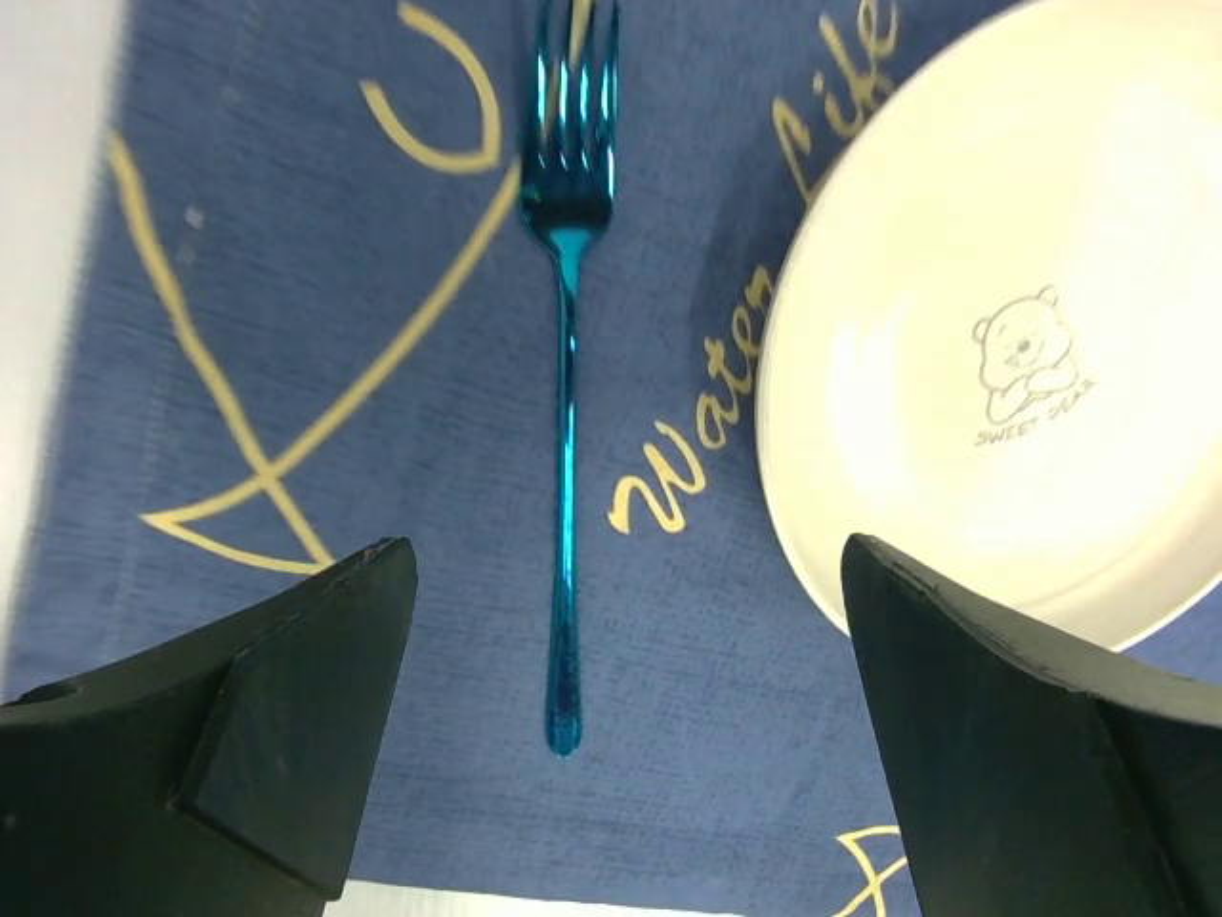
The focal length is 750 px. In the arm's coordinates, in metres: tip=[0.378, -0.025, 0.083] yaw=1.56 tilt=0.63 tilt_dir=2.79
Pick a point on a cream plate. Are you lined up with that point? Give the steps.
Cream plate: at (990, 363)
Where the gripper would land, going straight down: (574, 467)
Offset right in the picture ≈ 0.127 m
Offset up in the picture ≈ 0.024 m
Picture right, in the arm's axes = (cos(yaw), sin(yaw)) = (cos(1.56), sin(1.56)) = (0.011, 1.000)
Picture up, in the arm's axes = (-sin(yaw), cos(yaw)) = (-1.000, 0.011)
Move = offset right × picture right + offset up × picture up = 0.127 × (0.011, 1.000) + 0.024 × (-1.000, 0.011) = (-0.023, 0.127) m
New position = tip + move = (0.378, -0.025) + (-0.023, 0.127) = (0.355, 0.102) m
Length of the move = √((-0.023)² + 0.127²) = 0.129 m
Lined up (within 0.02 m)? 0.129 ≥ 0.02, so no
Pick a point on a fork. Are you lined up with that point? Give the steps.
Fork: at (566, 191)
Where the gripper would land, going straight down: (574, 467)
Offset right in the picture ≈ -0.002 m
Offset up in the picture ≈ 0.072 m
Picture right, in the arm's axes = (cos(yaw), sin(yaw)) = (cos(1.56), sin(1.56)) = (0.011, 1.000)
Picture up, in the arm's axes = (-sin(yaw), cos(yaw)) = (-1.000, 0.011)
Move = offset right × picture right + offset up × picture up = -0.002 × (0.011, 1.000) + 0.072 × (-1.000, 0.011) = (-0.072, -0.001) m
New position = tip + move = (0.378, -0.025) + (-0.072, -0.001) = (0.306, -0.026) m
Length of the move = √((-0.072)² + (-0.001)²) = 0.072 m
Lined up (within 0.02 m)? 0.072 ≥ 0.02, so no
